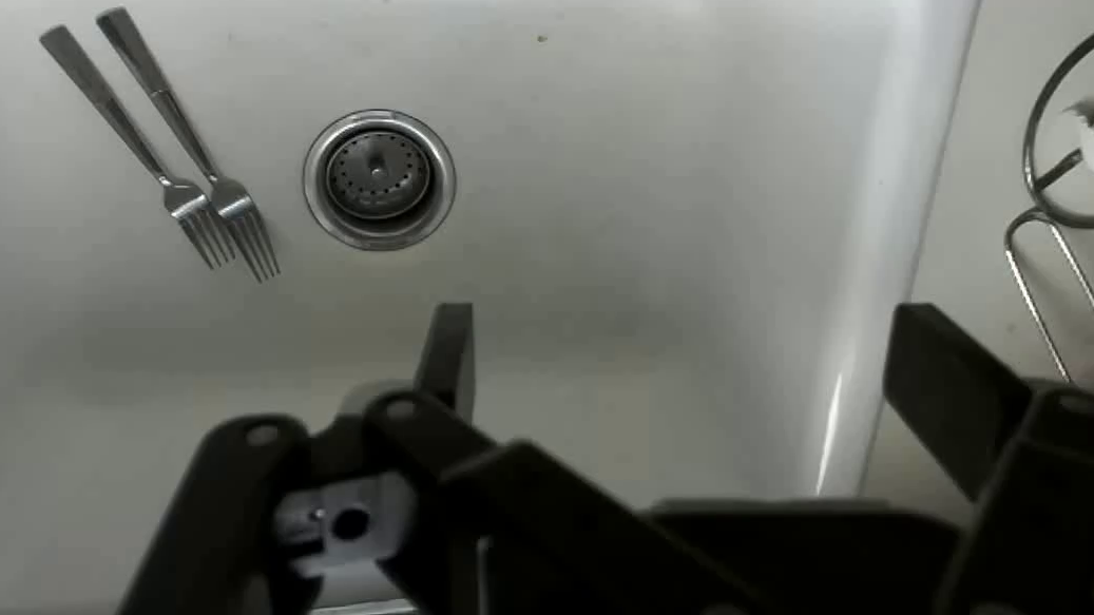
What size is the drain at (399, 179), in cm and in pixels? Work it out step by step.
Physical size ≈ 11.3 cm
Edges: (303, 179), (454, 179)
Size in the image = 454 - 303 = 151 px
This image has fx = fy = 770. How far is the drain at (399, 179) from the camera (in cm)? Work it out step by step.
Distance from the camera = focal length * physical size / size in the image = 770 * 11.3 / 151 = 57.6 cm
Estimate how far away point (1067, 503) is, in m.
0.088
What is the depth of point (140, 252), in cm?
56.9
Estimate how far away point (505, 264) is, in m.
0.635
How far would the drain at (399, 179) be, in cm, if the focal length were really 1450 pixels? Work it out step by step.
Distance from the camera = focal length * physical size / size in the image = 1450 * 11.3 / 151 = 108.5 cm
